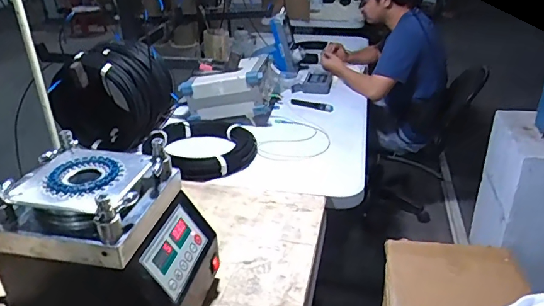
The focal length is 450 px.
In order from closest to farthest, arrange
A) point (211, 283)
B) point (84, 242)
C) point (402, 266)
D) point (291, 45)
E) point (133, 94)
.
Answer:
point (84, 242), point (211, 283), point (402, 266), point (133, 94), point (291, 45)

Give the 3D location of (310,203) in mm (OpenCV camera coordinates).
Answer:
(95, 124, 1117)

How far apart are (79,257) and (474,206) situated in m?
2.086

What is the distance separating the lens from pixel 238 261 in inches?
36.52

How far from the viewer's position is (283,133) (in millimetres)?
1529

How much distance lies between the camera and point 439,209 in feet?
7.739

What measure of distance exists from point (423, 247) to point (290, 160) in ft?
1.521

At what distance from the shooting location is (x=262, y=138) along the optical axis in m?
1.478

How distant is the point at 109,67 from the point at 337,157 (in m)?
0.751

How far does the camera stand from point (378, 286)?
1897 mm

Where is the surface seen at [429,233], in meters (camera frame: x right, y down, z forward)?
(0.818, 0.417, 2.334)

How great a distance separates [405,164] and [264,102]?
3.598 ft

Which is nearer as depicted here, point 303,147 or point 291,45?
point 303,147

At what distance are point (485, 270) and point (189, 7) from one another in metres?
1.819

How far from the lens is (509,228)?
4.940 ft

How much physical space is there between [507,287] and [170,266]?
81.6 cm

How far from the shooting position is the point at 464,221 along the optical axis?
2278 millimetres

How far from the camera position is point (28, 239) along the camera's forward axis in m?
0.647

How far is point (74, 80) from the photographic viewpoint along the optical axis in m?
1.289

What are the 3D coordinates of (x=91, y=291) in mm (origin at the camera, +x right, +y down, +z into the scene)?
(-269, 207, 670)

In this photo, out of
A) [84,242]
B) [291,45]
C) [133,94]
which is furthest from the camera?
[291,45]

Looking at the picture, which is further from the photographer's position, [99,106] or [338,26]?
[338,26]
